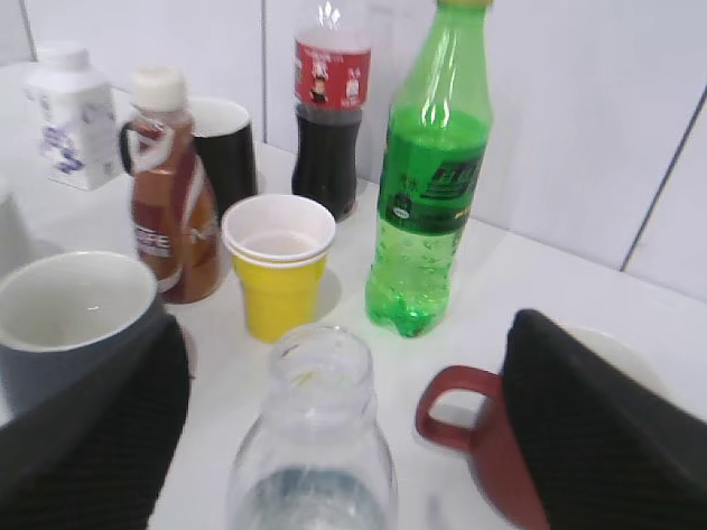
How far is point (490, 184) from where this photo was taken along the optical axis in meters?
0.516

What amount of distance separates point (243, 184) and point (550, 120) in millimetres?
258

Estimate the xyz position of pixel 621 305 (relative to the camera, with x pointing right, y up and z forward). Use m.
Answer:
(0.216, -0.032, 0.447)

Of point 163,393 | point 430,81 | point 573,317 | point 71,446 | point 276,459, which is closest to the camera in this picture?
point 71,446

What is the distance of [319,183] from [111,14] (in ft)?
1.369

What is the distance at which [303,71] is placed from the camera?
1.336 ft

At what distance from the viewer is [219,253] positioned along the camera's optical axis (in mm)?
411

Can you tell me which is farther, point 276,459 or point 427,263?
point 427,263

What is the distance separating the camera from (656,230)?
17.97 inches

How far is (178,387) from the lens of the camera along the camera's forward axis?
0.115 m

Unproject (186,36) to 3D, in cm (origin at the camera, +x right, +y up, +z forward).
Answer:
(-19.1, 26.2, 62.4)

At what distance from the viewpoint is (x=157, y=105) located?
0.327 meters

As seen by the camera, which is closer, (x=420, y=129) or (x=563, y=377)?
(x=563, y=377)

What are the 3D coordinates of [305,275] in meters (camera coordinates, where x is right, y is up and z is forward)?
(-0.029, -0.006, 0.335)

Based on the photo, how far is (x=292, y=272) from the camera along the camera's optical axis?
0.329 m

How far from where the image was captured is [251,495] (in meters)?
0.197

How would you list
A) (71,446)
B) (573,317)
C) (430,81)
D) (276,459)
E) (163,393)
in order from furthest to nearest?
(573,317) > (430,81) > (276,459) > (163,393) > (71,446)

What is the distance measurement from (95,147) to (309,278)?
0.972ft

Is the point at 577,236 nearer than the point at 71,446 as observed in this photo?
No

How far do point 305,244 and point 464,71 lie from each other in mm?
146

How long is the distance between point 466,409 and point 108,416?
285mm

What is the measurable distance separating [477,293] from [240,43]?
1.217ft

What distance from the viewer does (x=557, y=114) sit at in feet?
1.473
